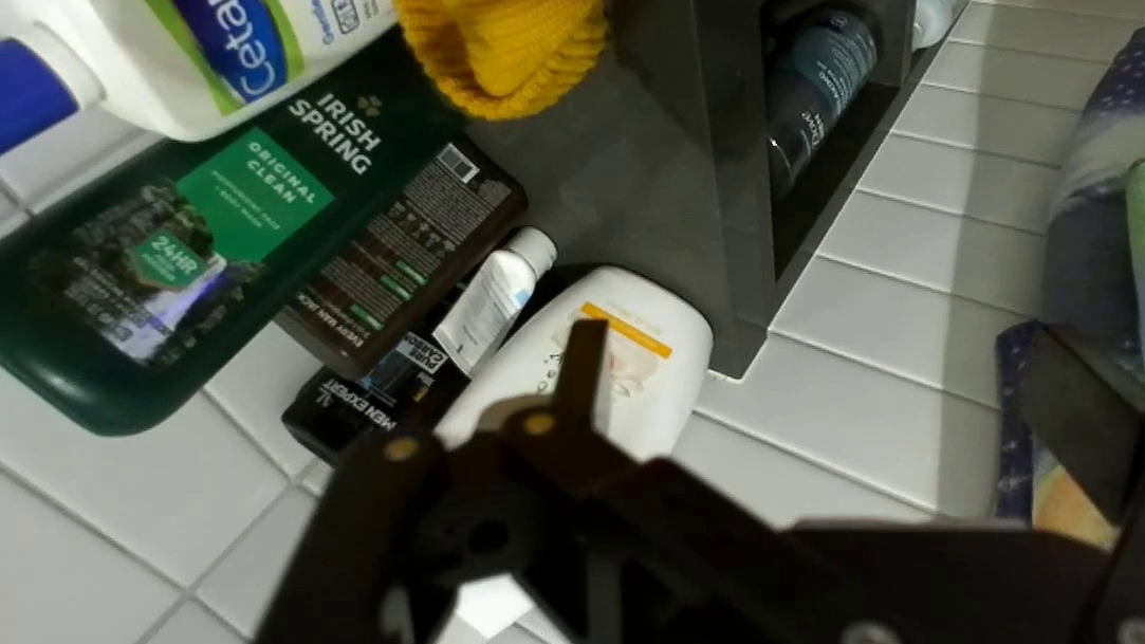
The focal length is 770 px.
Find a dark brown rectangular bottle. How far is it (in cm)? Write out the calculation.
Location: (412, 256)
Opposite edges: (313, 354), (497, 168)
Size in the image = sqrt((497 - 313)^2 + (354 - 168)^2) = 262 px
True size: about 14.0 cm
Depth = focal length * true size / size in the image = 770 * 14.0 / 262 = 41.1 cm
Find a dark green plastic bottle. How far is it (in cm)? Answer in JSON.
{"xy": [201, 250], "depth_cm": 30.9}
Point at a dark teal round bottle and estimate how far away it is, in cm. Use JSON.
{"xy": [825, 81], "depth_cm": 55.4}
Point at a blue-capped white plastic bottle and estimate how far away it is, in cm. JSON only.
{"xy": [216, 6], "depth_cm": 28.8}
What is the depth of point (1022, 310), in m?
0.491
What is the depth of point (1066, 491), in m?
0.315
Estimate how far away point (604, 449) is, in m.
0.109
